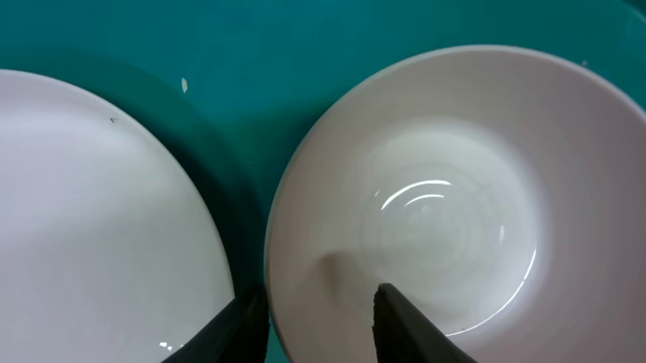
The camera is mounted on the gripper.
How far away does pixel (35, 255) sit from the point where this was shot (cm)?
13.8 cm.
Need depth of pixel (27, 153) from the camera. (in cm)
13.6 cm.
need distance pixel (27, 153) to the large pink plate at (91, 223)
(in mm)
39 mm.
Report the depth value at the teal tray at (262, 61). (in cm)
14.0 cm.
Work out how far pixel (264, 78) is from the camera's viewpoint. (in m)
0.140 m.
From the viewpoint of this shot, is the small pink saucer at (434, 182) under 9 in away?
Yes.
